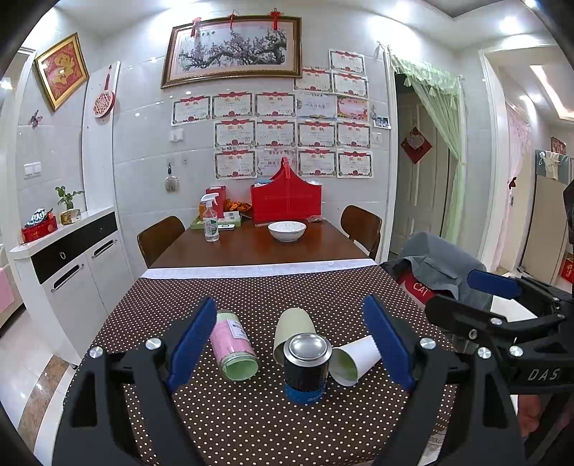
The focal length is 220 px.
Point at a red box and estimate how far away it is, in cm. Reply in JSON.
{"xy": [286, 201], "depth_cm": 125.4}
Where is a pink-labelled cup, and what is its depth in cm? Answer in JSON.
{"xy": [233, 346], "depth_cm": 31.6}
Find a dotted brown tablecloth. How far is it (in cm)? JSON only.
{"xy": [251, 423], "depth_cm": 23.4}
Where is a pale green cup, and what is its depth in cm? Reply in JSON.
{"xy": [294, 328], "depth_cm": 34.7}
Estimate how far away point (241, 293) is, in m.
0.57
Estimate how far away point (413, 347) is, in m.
0.07
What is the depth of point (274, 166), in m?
1.37
